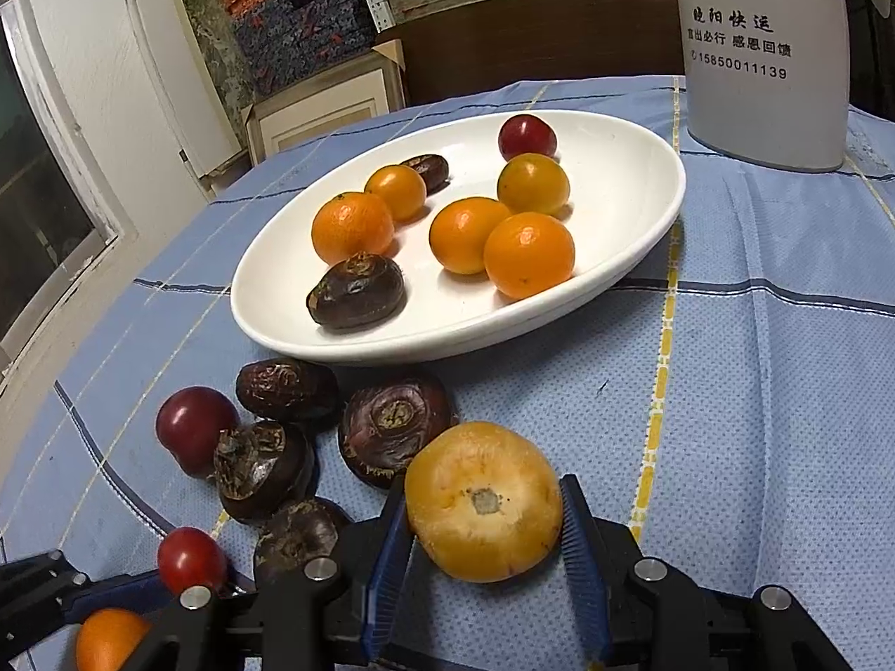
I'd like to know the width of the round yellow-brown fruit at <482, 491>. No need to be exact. 39 mm
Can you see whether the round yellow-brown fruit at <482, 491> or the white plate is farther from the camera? The white plate
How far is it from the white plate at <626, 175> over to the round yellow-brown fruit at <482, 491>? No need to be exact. 201 mm
